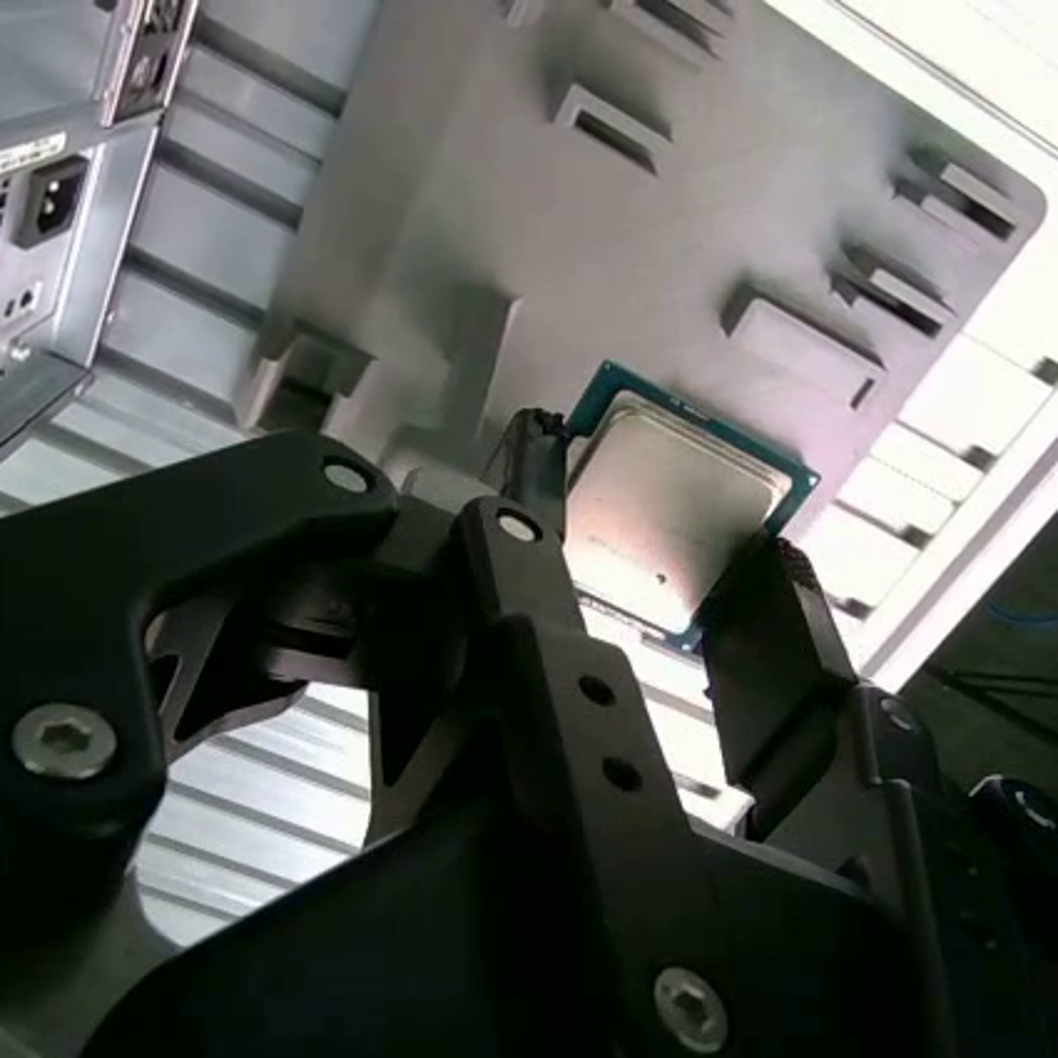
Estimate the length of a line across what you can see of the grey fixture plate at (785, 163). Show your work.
Real size ≈ 23.4 cm
Opposite edges: (310, 211), (997, 277)
Size in the image = sqrt((997 - 310)^2 + (277 - 211)^2) = 690 px
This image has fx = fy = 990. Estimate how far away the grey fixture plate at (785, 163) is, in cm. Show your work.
Distance from the camera = focal length * real size / size in the image = 990 * 23.4 / 690 = 33.6 cm
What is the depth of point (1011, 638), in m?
1.470
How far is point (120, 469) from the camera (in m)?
0.386
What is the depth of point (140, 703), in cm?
7.2
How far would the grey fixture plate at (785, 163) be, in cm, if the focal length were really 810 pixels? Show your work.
Distance from the camera = focal length * real size / size in the image = 810 * 23.4 / 690 = 27.5 cm
